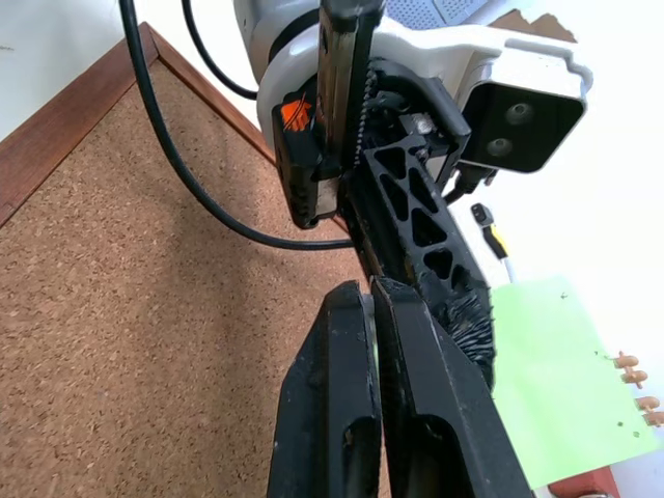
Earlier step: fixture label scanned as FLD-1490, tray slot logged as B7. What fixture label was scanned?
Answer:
The scanned fixture label was FLD-1490.
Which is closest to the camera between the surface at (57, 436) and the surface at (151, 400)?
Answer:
surface at (57, 436)
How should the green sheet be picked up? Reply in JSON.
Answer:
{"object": "green sheet", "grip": "pinch lightly at a free edge", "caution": "lift slowly to avoid creasing or tearing it"}
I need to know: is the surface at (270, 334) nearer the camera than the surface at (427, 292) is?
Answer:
no
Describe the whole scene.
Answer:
Black gripper jaws point into view from the bottom edge, with a white and black robot arm and a black cable above them. On the left is a brown cork board with a wooden frame. On the right, a light green sheet lies on a white surface, with some copper-coloured pieces at its edge.
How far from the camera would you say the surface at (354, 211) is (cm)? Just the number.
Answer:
12.7
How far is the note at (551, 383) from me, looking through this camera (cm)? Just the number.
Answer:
14.9
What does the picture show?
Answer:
It shows a white and black robot arm and dark gripper jaws over a framed cork board, with a light green sheet to the right.
